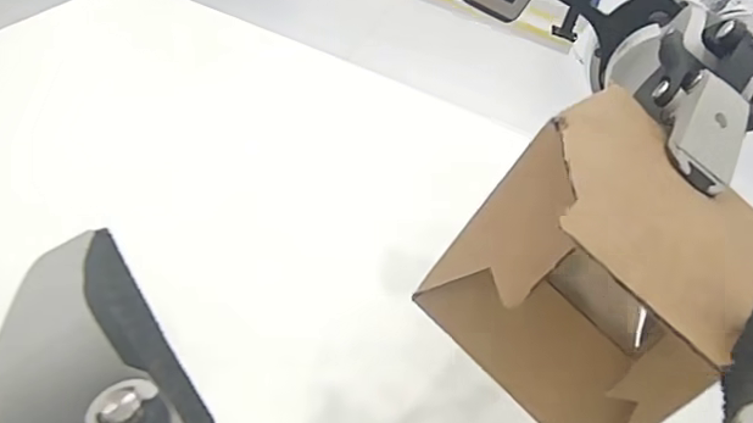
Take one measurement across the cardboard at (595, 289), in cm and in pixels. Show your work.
Actual size ≈ 8.5 cm
Edge pixels: (504, 388), (691, 187)
Size in pixels = √((691 - 504)² + (388 - 187)²) = 275 px
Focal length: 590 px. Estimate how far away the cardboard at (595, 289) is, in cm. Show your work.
Distance = focal length × actual size / size in pixels = 590 × 8.5 / 275 = 18.2 cm
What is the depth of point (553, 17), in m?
2.86
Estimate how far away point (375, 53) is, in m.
2.15
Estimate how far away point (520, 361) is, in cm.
19.2
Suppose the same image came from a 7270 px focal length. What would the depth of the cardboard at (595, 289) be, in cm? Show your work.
Distance = focal length × actual size / size in pixels = 7270 × 8.5 / 275 = 224.7 cm
